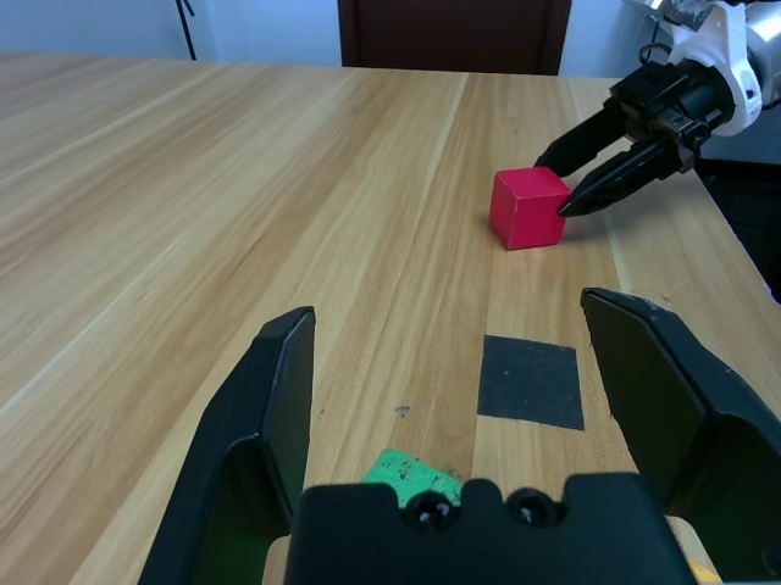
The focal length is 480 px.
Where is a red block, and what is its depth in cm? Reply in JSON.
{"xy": [527, 198], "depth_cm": 31.0}
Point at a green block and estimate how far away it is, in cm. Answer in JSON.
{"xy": [410, 478], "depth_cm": 16.0}
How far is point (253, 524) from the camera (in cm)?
8.0
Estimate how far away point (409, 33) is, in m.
1.810
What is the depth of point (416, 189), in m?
0.404
